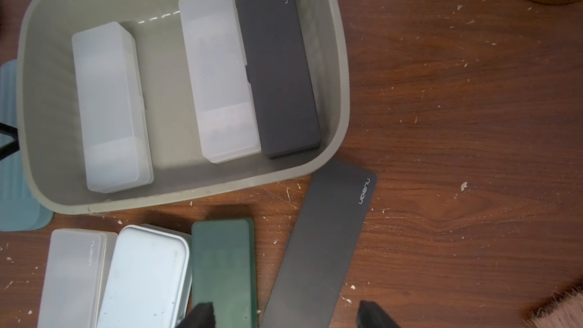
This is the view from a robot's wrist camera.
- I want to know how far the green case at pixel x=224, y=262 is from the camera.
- 248 millimetres
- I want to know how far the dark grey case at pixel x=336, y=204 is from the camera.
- 243 millimetres
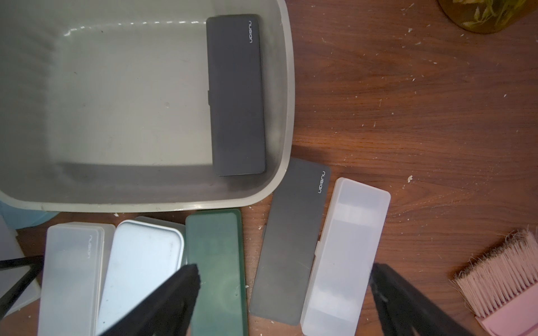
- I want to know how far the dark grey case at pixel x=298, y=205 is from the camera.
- 247 millimetres
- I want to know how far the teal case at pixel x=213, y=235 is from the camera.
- 244 millimetres
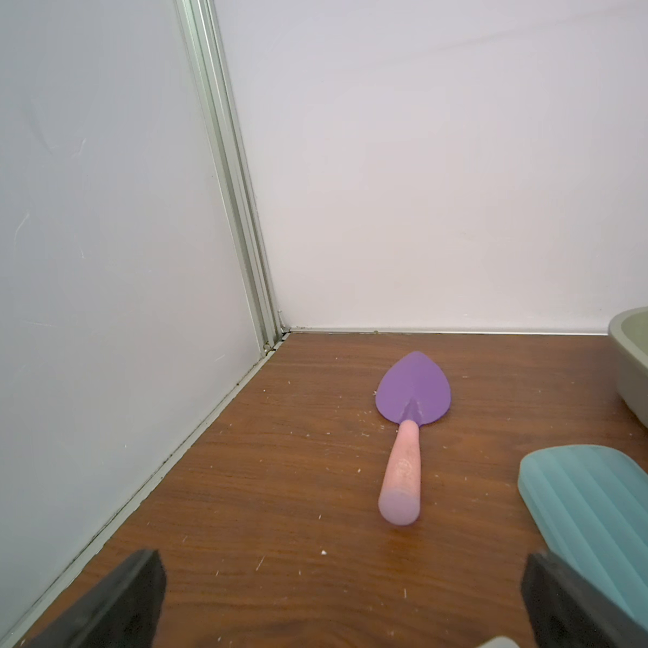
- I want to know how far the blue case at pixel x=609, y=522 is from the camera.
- 220 millimetres
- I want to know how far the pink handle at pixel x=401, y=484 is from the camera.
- 233 millimetres
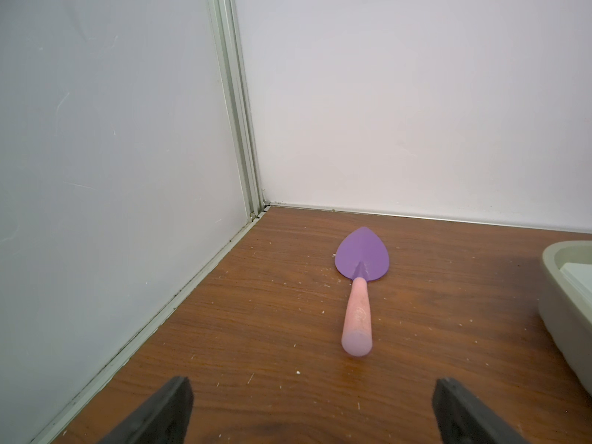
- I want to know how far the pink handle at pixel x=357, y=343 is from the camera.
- 212 millimetres
